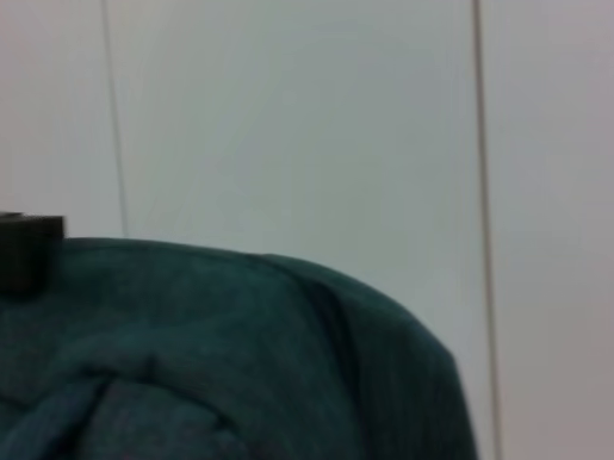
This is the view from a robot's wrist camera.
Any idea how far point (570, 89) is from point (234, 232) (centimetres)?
28.8 centimetres

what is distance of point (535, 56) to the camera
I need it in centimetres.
41.1 centimetres

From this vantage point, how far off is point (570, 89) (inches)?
15.8 inches

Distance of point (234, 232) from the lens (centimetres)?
58.8 centimetres

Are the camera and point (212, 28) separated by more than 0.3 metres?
yes

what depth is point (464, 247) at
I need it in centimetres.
45.4 centimetres

